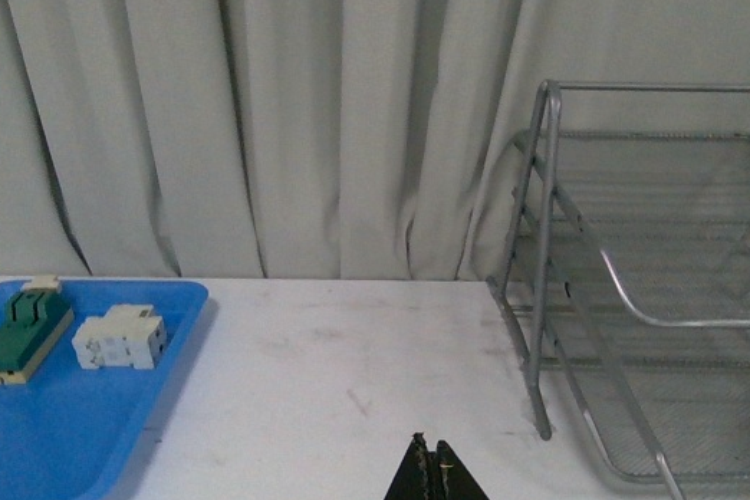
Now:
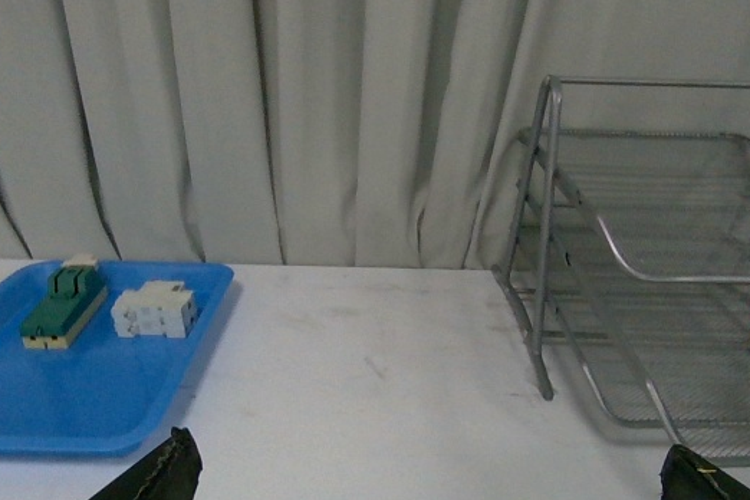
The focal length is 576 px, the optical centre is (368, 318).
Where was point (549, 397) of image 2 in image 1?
[547, 436]
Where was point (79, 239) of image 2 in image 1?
[45, 253]
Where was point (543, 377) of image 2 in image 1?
[541, 412]
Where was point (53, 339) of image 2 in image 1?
[10, 374]
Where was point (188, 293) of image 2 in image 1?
[157, 320]
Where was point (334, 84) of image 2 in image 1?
[311, 87]
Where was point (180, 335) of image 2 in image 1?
[148, 366]
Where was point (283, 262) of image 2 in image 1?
[264, 275]
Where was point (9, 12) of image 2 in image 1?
out of view
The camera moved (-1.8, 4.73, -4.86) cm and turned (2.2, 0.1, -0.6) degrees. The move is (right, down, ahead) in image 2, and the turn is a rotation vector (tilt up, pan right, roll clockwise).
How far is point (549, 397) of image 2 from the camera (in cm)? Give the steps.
Match in image 1: (547, 436)
Lens distortion: small
With the camera's turn undone = (547, 436) rotated by (-2.2, -0.1, 0.6) degrees = (546, 461)
Disparity in y = 461 - 397 = 64 px
Pixels from centre = 461 - 318 = 143 px
Depth = (focal length × move down - pixels from centre × move ahead) / disparity = (576 × 4.73 - 143 × (-4.86)) / 64 = (2724.48 - (-694.98)) / 64 = 3419.46 / 64 = 53.4 cm
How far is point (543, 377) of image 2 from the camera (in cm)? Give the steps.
Match in image 1: (541, 412)
Lens distortion: small
With the camera's turn undone = (541, 412) rotated by (-2.2, -0.1, 0.6) degrees = (540, 437)
Disparity in y = 437 - 377 = 60 px
Pixels from centre = 437 - 318 = 119 px
Depth = (focal length × move down - pixels from centre × move ahead) / disparity = (576 × 4.73 - 119 × (-4.86)) / 60 = (2724.48 - (-578.34)) / 60 = 3302.82 / 60 = 55.0 cm
